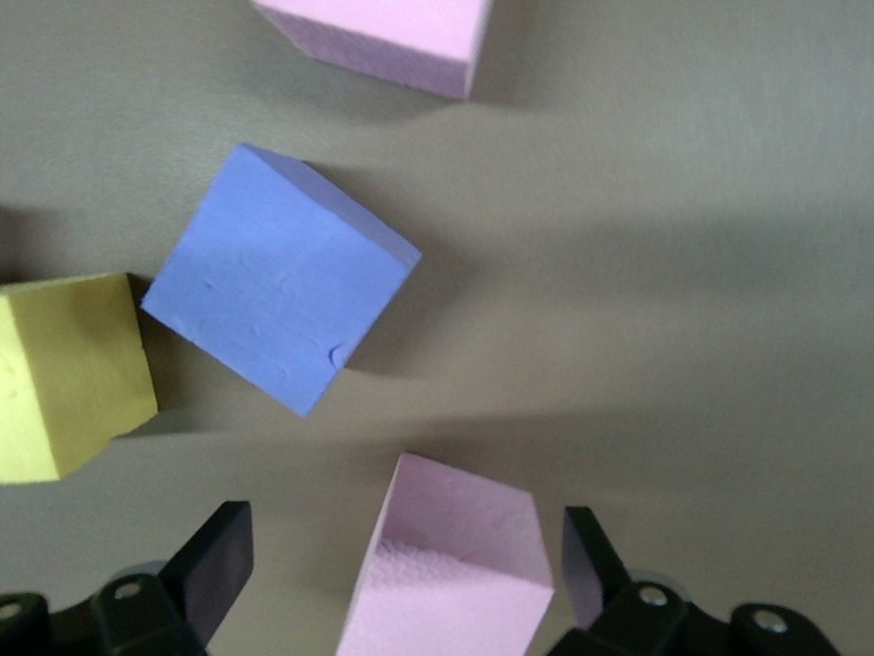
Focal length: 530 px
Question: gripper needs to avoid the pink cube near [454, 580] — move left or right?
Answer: left

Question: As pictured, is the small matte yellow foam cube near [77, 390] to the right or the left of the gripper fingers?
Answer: left

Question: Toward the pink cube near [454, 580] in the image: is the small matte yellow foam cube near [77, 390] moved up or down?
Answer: down

